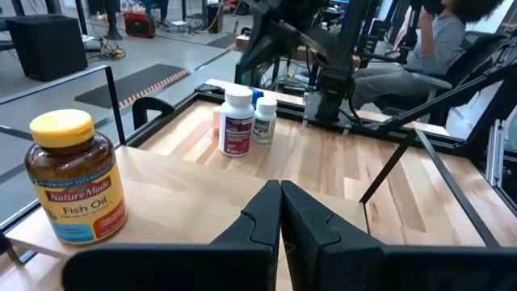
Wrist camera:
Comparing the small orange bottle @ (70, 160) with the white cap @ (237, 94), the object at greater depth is the white cap.
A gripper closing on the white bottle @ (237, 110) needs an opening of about 2.4 in.
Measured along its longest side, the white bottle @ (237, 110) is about 5.2 in.
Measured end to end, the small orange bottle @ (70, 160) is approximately 5.4 in.
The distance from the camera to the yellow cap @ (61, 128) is 8.8 in.
